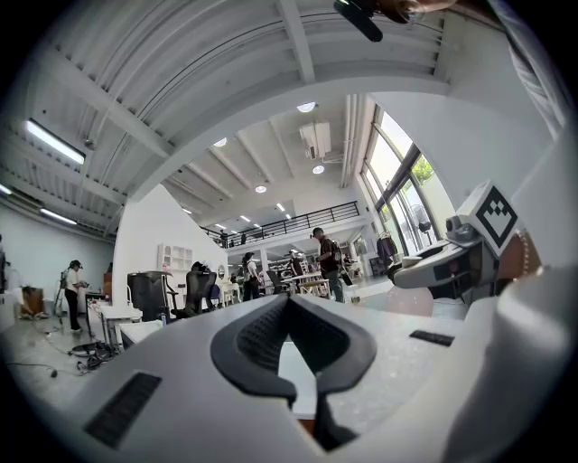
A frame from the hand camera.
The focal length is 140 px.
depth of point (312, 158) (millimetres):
4808
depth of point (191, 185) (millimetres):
6547
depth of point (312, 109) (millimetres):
3984
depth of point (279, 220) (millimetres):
8508
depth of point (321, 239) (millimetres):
2586
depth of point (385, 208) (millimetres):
4562
